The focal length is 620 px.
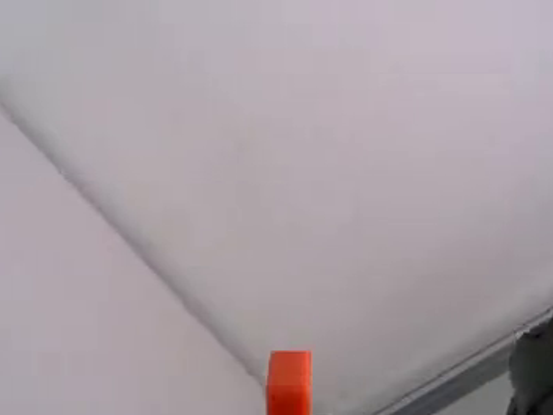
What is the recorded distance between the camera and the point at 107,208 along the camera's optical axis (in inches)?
38.29

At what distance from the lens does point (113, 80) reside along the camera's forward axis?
90.3 centimetres

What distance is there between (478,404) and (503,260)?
24.0 centimetres

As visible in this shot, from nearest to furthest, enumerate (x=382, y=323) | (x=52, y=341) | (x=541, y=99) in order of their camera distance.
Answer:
(x=52, y=341) → (x=541, y=99) → (x=382, y=323)

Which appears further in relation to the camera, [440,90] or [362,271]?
[362,271]

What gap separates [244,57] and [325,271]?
33.9cm

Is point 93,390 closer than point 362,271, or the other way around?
point 93,390

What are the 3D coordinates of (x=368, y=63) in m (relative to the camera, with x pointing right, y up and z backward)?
(0.125, 0.194, -0.835)

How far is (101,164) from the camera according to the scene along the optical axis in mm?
951

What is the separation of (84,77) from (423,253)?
561 millimetres

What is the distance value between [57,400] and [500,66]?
68.2cm

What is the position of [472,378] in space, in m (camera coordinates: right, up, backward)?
(0.299, -0.260, -0.914)

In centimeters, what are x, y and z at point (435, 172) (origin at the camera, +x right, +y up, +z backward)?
(22.7, 5.0, -86.6)

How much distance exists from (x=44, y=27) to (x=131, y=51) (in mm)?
123

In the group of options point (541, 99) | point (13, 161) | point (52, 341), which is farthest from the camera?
point (13, 161)

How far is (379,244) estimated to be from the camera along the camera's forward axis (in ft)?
3.004

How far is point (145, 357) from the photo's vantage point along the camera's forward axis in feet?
2.748

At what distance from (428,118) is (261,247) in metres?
0.315

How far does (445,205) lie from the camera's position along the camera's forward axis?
0.879m

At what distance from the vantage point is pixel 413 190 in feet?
2.888

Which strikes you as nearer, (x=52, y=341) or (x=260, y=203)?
(x=52, y=341)

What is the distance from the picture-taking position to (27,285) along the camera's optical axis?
2.462 ft

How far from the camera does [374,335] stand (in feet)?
3.163
